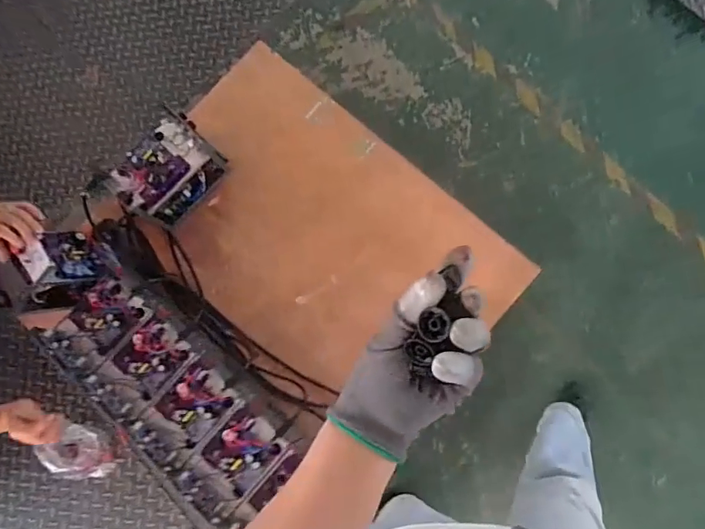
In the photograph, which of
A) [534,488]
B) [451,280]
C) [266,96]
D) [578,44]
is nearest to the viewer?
[451,280]

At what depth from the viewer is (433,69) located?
142.8 cm

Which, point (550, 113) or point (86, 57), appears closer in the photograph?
point (550, 113)

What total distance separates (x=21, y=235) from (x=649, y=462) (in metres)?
1.535

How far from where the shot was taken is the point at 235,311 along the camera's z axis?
125.6 centimetres

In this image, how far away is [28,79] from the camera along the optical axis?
159.3 centimetres

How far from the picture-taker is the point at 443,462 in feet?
3.860

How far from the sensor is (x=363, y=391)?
0.330m

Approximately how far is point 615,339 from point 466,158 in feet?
2.057

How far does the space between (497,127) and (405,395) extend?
1169 mm

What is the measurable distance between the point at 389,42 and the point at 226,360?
1.010 metres

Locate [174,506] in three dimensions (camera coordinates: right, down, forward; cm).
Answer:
(-43.6, 60.2, 119.7)

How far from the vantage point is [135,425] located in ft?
3.474

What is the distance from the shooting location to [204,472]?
1016mm

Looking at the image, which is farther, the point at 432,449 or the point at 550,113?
the point at 550,113

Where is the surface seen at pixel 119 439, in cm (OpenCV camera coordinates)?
(-57.4, 43.7, 122.0)

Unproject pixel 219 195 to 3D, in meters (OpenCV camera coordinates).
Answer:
(-0.337, -0.172, 1.296)

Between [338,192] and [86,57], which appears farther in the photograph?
[86,57]

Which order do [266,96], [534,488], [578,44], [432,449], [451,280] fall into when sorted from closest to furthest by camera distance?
[451,280], [534,488], [432,449], [266,96], [578,44]

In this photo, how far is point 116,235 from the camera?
1.248 m

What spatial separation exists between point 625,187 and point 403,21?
78.7 centimetres

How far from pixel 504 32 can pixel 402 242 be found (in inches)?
28.15

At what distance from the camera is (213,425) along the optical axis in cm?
103.7
